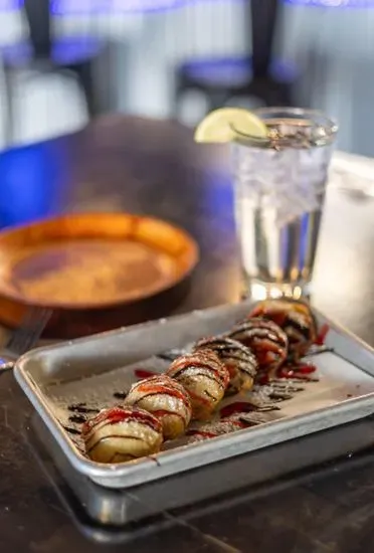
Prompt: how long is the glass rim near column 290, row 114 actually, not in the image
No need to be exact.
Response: Roughly 3 inches.

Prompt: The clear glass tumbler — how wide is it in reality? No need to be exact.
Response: I'd say 3 inches.

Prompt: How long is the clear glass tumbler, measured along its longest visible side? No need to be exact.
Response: It's about 6 inches long.

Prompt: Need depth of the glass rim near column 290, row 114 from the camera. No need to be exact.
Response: 48 inches.

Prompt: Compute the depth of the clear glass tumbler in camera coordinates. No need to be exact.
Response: Approximately 46 inches.

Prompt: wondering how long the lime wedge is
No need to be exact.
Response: It's about 2 inches long.

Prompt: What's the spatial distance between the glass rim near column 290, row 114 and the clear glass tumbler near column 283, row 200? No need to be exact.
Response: About 3 inches apart.

